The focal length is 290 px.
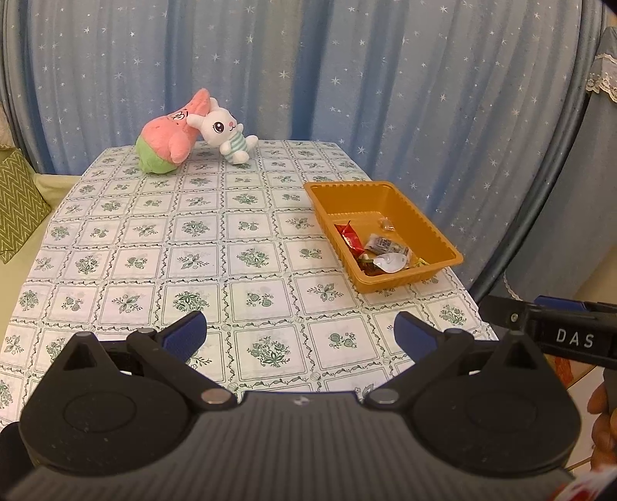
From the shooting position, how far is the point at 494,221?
111.5 cm

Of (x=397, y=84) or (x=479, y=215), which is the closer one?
(x=397, y=84)

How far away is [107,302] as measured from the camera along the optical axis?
13.80 inches

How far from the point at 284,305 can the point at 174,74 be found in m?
0.937

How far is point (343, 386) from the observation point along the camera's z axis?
31.7 centimetres

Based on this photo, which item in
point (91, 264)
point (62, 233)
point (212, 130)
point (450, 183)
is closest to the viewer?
point (91, 264)

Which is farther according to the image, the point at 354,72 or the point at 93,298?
the point at 354,72

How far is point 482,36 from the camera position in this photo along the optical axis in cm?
65.6

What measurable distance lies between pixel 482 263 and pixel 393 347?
1162 mm

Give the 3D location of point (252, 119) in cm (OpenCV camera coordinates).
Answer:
(-16.5, -42.1, 90.2)

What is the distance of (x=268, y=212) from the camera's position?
22.30 inches

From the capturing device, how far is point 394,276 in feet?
1.260

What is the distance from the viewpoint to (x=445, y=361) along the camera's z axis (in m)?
0.072

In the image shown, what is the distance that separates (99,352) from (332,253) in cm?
44.9

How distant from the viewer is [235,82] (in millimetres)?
842

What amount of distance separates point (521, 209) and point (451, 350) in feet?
4.440

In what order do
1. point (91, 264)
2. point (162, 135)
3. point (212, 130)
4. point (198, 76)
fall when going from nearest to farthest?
1. point (91, 264)
2. point (162, 135)
3. point (212, 130)
4. point (198, 76)

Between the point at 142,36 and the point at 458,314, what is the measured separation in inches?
46.90

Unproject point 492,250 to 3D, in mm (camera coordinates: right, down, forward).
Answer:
(923, 32, 1171)

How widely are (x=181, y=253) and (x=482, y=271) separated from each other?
4.672 feet

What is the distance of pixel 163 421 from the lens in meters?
0.048

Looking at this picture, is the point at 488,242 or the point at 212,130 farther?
the point at 488,242

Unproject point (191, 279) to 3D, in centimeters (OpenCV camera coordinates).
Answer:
(-16.6, 5.4, 41.4)
